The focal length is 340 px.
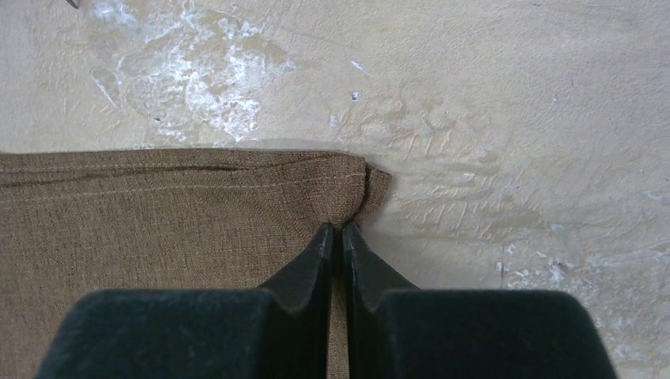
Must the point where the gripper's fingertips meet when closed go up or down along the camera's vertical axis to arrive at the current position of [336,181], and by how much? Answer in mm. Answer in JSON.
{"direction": "up", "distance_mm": 21}

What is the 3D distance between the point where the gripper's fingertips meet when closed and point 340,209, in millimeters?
9

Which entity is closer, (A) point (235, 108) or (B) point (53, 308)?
(A) point (235, 108)

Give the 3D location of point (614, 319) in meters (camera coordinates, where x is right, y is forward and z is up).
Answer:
(0.116, 0.144, -0.053)

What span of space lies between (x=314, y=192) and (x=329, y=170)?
0.01 m

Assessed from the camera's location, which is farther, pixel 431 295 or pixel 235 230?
pixel 235 230

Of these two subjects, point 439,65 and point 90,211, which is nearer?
point 439,65

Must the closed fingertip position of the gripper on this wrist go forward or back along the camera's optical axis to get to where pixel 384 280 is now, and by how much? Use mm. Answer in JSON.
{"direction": "back", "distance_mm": 66}

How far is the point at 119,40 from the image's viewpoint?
0.527 ft

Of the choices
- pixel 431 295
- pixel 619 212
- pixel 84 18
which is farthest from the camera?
pixel 84 18

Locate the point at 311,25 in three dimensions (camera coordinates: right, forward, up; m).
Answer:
(-0.013, 0.148, 0.073)

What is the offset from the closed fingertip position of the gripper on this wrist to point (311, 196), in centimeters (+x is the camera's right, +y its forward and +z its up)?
(-1.2, 0.3, 1.5)

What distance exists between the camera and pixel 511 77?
0.14m

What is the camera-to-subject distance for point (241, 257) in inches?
6.43

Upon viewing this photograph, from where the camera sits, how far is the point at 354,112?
14.9 centimetres

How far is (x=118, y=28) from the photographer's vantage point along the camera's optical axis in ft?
0.53

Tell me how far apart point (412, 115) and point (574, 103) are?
0.06 m

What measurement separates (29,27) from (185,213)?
120 mm

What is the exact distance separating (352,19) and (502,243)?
11.5 cm

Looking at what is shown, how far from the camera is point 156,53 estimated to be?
0.16 m

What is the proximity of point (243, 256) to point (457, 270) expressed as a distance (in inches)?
3.88

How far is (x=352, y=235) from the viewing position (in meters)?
0.12

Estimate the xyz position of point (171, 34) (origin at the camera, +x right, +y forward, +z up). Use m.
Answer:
(-0.078, 0.157, 0.074)

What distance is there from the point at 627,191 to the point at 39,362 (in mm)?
301

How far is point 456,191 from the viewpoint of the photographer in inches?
5.80

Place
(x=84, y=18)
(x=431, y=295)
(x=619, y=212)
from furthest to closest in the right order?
(x=84, y=18) → (x=619, y=212) → (x=431, y=295)

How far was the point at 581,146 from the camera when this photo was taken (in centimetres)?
13.8
